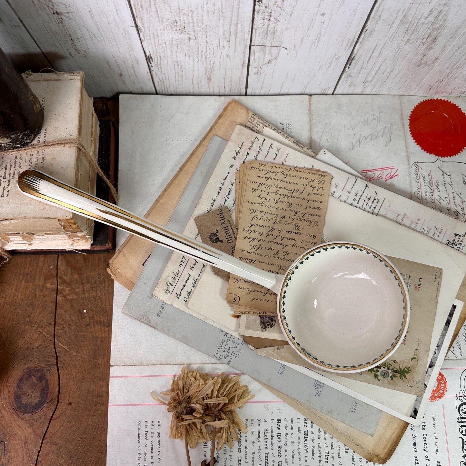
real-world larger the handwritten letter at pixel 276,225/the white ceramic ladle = white ceramic ladle
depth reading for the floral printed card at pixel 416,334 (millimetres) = 415
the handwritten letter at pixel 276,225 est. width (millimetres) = 69
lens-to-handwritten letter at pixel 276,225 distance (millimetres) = 433
